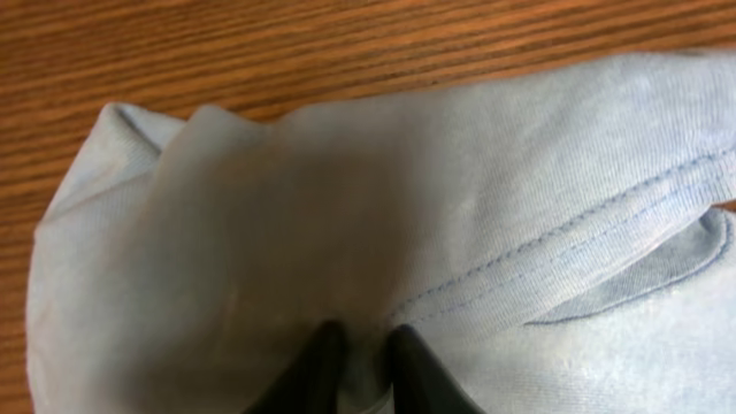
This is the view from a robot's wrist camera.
What distance along the pointing axis separates the jaws from the blue cloth near (461, 173)?
=> Roughly 0.6 in
Would you need to slide right to line up with the blue cloth near (461, 173)?
=> Yes
